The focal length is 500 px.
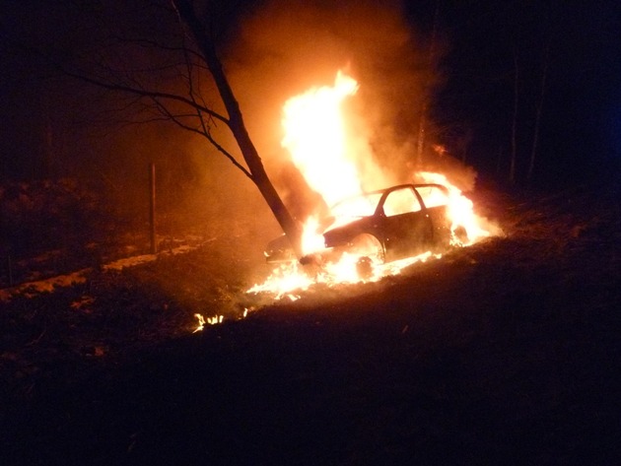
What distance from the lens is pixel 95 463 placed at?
3.59m

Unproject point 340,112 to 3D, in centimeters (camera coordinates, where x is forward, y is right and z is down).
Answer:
(1202, 72, -289)

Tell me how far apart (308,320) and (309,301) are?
0.84 meters

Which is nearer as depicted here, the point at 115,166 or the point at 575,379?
the point at 575,379

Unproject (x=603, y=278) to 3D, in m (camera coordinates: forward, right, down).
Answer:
(6.39, 3.74, 0.58)

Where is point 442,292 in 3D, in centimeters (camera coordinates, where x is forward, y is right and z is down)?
(666, 175, 79)

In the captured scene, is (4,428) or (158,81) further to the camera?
(158,81)

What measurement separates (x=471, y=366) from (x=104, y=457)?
3.08m

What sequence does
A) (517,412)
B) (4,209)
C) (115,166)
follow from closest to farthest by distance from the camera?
(517,412)
(4,209)
(115,166)

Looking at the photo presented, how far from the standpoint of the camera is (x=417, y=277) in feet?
24.7

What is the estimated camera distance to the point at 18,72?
15.2m

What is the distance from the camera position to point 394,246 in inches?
337

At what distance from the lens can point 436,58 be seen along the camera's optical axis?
55.9 feet

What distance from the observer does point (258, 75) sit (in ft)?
55.8

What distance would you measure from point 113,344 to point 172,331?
0.77 meters

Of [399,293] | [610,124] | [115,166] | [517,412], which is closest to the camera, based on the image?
[517,412]

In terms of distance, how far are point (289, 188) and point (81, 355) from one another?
41.3ft

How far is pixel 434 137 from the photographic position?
20.3 m

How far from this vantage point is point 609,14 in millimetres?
19594

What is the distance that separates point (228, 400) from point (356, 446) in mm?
1270

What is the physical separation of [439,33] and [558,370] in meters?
15.0

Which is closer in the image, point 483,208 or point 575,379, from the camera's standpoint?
point 575,379

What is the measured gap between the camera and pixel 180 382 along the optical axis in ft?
15.3
